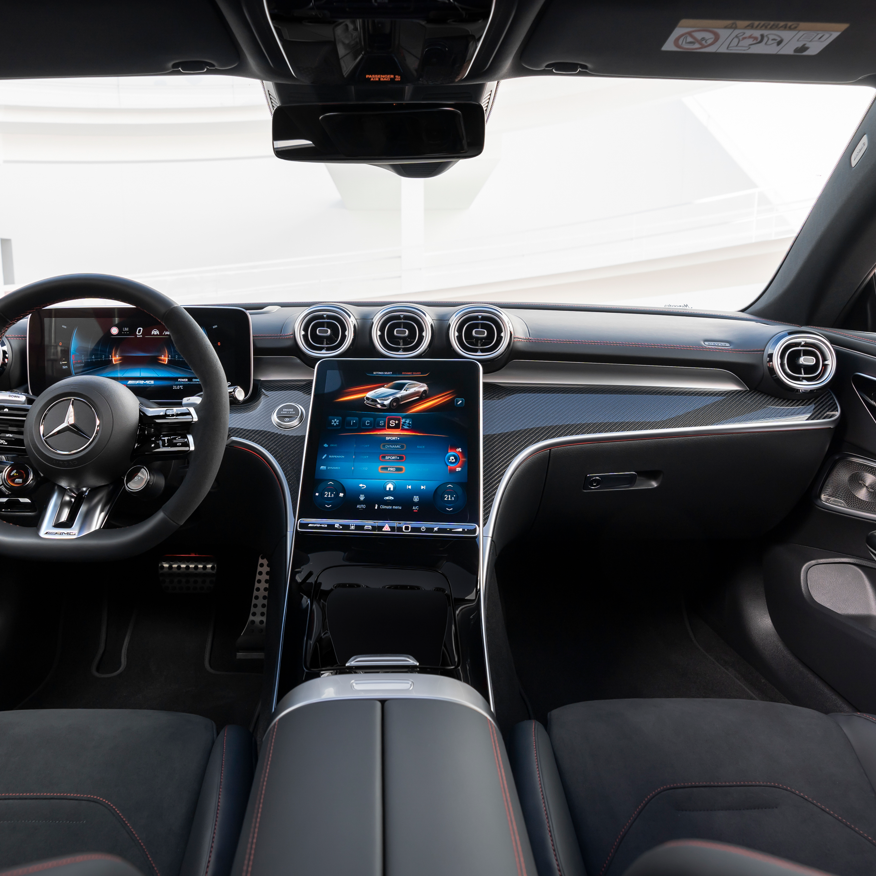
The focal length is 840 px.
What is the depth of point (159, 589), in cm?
114.1
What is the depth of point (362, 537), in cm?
87.2
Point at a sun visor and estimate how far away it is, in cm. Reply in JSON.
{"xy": [6, 27], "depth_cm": 81.2}
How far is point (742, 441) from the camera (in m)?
0.965
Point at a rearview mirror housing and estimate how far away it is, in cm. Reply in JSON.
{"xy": [378, 132], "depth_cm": 92.3}
